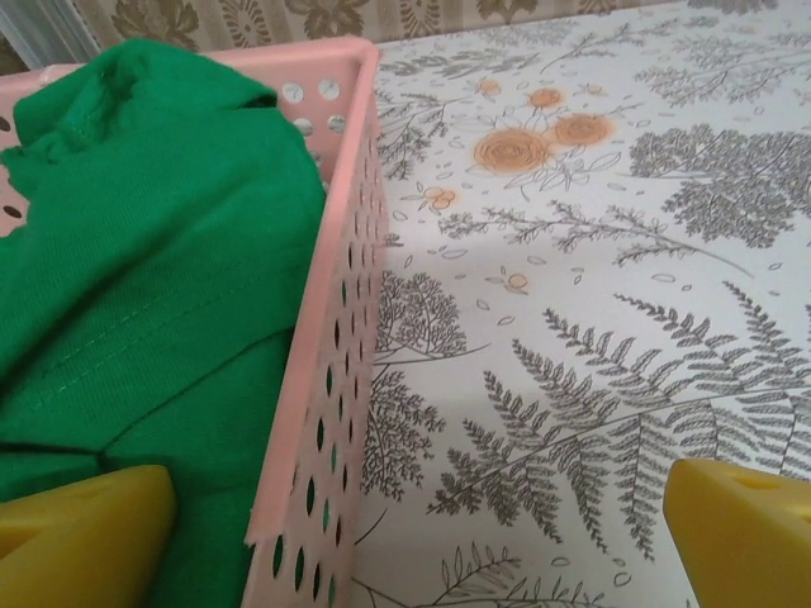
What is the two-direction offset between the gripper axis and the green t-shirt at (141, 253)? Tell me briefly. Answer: Go 62 millimeters left and 34 millimeters up.
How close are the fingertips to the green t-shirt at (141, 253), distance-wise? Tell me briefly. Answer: The green t-shirt at (141, 253) is 79 millimeters away.
